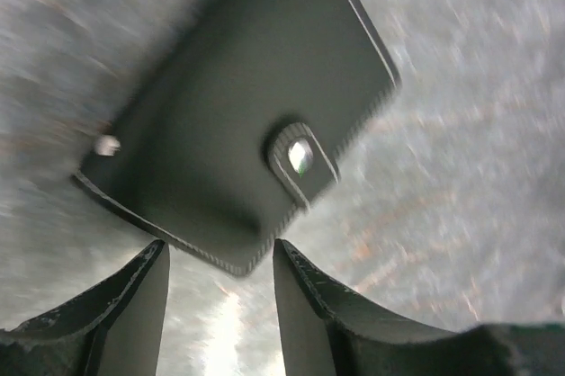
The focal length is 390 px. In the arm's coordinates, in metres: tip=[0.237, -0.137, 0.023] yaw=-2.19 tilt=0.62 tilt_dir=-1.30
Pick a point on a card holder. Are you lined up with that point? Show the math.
Card holder: pixel (234, 136)
Where the gripper would land if lowered vertically: (216, 244)
Gap right in the picture ≈ 0.008 m
Gap up in the picture ≈ 0.042 m
Picture right, in the arm's axes = (cos(yaw), sin(yaw)) = (cos(-2.19), sin(-2.19)) = (-0.580, -0.814)
Picture up, in the arm's axes = (-sin(yaw), cos(yaw)) = (0.814, -0.580)
Move = gap right × picture right + gap up × picture up = 0.008 × (-0.580, -0.814) + 0.042 × (0.814, -0.580) = (0.030, -0.031) m
New position = tip + move = (0.237, -0.137) + (0.030, -0.031) = (0.267, -0.168) m
Distance to move = √(0.030² + (-0.031)²) = 0.043 m
Lined up (within 0.02 m)? 0.043 ≥ 0.02, so no
